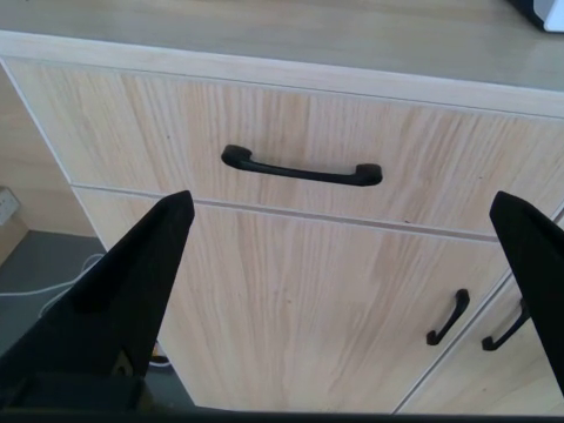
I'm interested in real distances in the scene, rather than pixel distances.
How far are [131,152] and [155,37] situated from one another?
0.10 metres

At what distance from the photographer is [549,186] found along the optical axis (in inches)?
10.80

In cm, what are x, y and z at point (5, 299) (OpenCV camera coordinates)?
(-81.2, 26.0, 123.6)

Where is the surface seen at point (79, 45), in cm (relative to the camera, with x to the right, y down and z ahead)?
(-12.7, -10.5, 26.3)

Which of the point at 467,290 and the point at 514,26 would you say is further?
the point at 467,290

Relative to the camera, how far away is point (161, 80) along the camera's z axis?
0.880ft

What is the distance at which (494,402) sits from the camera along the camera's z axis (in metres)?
0.61

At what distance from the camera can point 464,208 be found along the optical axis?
305 mm

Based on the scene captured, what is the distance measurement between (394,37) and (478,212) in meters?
0.15

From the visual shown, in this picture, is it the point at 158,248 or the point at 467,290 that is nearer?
the point at 158,248

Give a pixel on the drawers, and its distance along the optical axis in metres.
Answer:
(294,118), 0.272 metres

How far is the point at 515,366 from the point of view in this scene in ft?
1.65

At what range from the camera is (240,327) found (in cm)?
54.6

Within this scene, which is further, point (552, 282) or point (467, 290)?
point (467, 290)

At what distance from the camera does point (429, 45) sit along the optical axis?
259 mm

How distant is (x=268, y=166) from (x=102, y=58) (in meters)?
0.13

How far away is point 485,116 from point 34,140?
3.709 feet

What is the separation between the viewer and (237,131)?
289 millimetres
